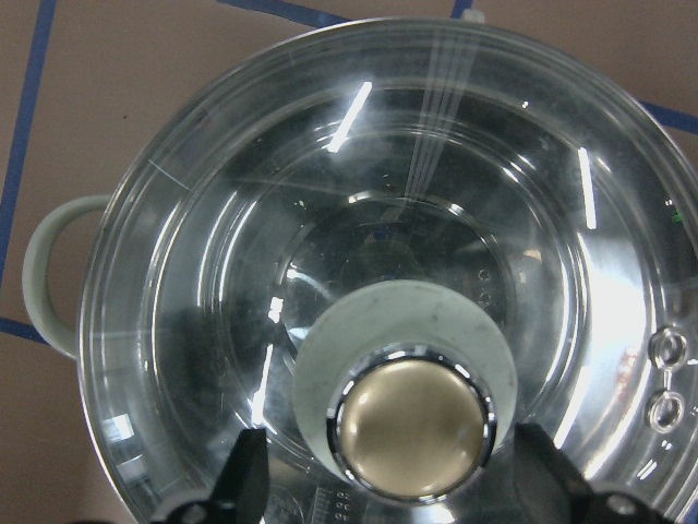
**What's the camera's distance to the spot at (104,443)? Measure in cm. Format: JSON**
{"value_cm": 18.9}

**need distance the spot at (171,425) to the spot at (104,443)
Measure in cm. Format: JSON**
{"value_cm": 2.4}

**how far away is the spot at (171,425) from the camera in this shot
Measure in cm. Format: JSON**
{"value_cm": 20.1}

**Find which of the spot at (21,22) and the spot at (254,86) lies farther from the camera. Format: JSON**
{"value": "spot at (21,22)"}

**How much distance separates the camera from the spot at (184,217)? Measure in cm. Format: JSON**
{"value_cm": 19.3}

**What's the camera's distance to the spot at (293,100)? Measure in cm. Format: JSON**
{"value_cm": 18.6}

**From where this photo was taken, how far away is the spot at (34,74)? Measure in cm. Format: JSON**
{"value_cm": 31.1}

